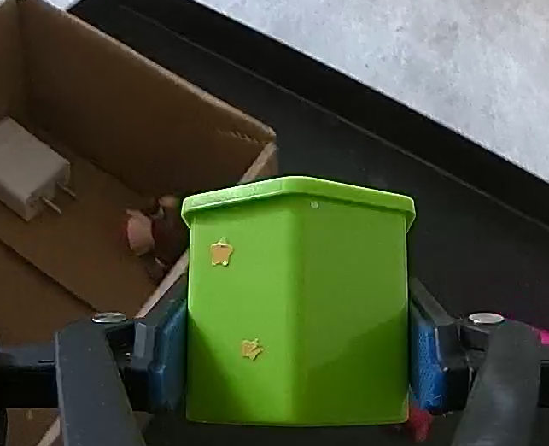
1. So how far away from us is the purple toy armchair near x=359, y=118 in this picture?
Purple toy armchair not visible.
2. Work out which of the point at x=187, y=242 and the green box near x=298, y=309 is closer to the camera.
The green box near x=298, y=309.
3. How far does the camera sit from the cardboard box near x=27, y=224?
29.2cm.
